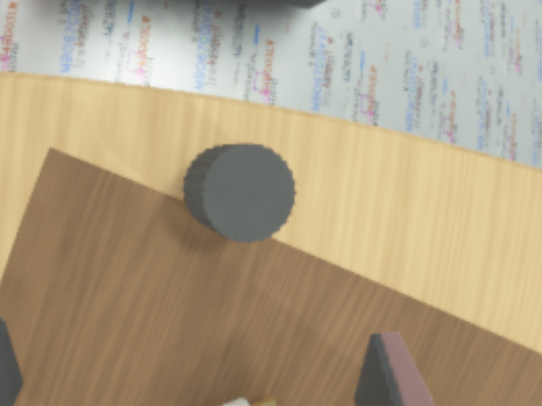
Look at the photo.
**Question:** Which one is closer up, point (322, 320) or the cap at (240, 190)?
(A) the cap at (240, 190)
(B) point (322, 320)
**Answer:** A

**Question:** Depth reading at point (437, 188)?
(A) 2.5 inches
(B) 3.5 inches
(C) 5.0 inches
(D) 7.1 inches
**Answer:** D

**Question:** i need the depth for point (528, 52)
(A) 48.0 inches
(B) 23.9 inches
(C) 96.2 inches
**Answer:** A

